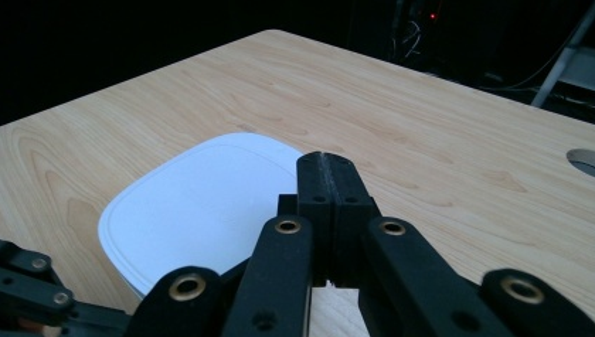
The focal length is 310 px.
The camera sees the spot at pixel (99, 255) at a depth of 24.3 centimetres.
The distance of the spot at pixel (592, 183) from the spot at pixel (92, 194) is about 48.4 centimetres.
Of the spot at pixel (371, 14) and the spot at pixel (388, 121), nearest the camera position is the spot at pixel (388, 121).
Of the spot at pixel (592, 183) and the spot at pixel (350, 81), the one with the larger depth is the spot at pixel (350, 81).
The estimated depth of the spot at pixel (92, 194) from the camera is 29.1 centimetres.
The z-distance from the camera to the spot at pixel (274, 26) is 107.3 centimetres.
